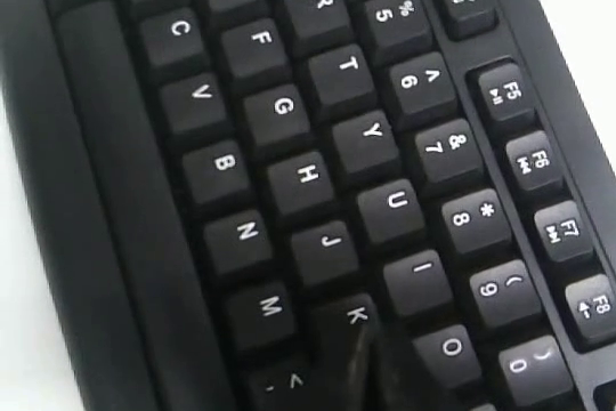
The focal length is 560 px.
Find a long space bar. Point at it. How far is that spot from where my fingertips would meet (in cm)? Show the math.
Where the fingertips would meet: pixel (371, 395), depth ≈ 12.0 cm
Long space bar: pixel (126, 215), depth ≈ 14.1 cm
Forward = object depth − fingertip depth = 14.1 − 12.0 = 2.1 cm
Right of the fingertips ≈ -6.1 cm
Down from the fingertips ≈ -3.9 cm
Straight-line distance = √(forward² + right² + down²) = √(2.1² + (-6.1)² + (-3.9)²) = 7.5 cm
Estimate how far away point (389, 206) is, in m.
0.140
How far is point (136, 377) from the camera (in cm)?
13.7
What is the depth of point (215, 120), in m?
0.143
